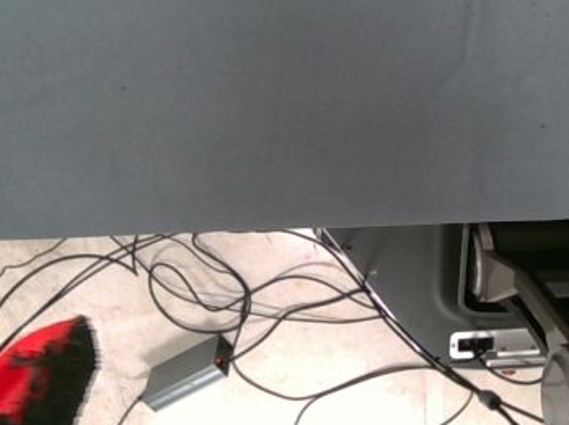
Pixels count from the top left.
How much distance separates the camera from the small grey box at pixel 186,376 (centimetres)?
Around 142.0 cm.
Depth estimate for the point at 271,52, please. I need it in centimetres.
I'd say 22.5 cm.
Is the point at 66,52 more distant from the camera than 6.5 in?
yes
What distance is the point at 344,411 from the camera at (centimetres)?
Roughly 154.7 cm.
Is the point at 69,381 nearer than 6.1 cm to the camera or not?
no
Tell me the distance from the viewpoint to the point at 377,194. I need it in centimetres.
The camera is 25.1 cm from the point at 377,194.
